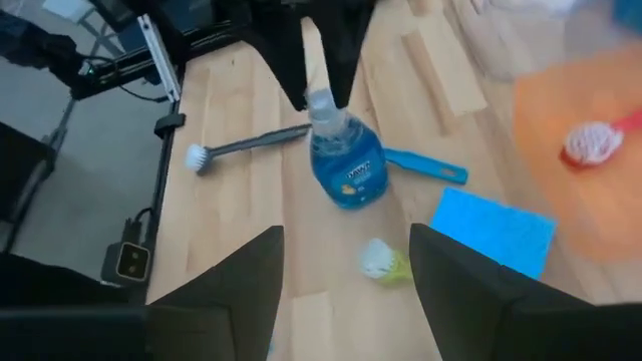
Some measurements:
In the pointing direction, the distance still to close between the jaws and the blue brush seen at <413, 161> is ten inches.
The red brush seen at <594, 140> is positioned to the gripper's right.
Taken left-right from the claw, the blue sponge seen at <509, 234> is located seven inches right.
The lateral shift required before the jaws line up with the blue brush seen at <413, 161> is four inches right.
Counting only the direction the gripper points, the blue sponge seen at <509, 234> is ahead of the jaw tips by seven inches.
